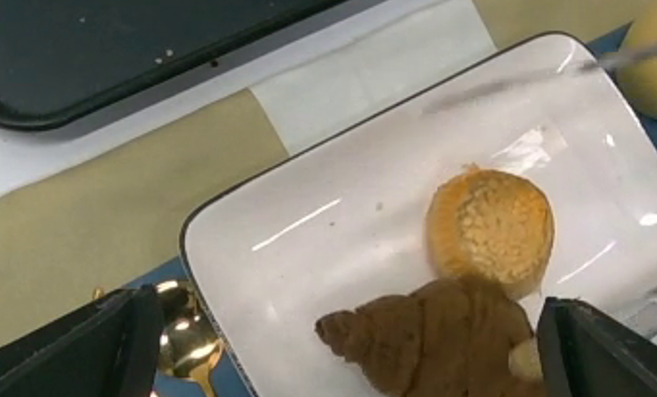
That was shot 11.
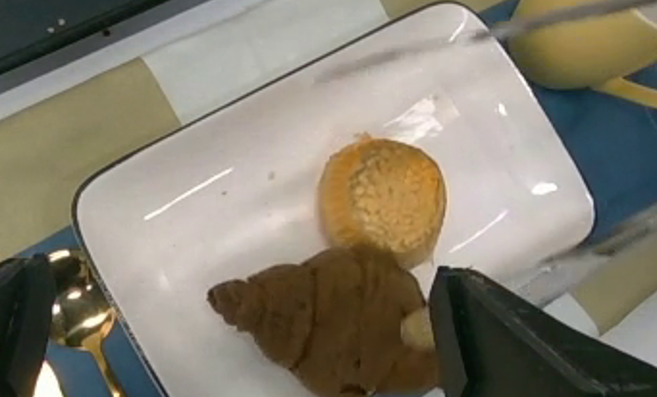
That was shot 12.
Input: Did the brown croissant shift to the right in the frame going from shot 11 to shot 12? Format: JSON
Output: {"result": "no"}
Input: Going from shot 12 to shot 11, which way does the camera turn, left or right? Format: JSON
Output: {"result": "left"}
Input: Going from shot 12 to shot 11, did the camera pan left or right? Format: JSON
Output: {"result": "left"}
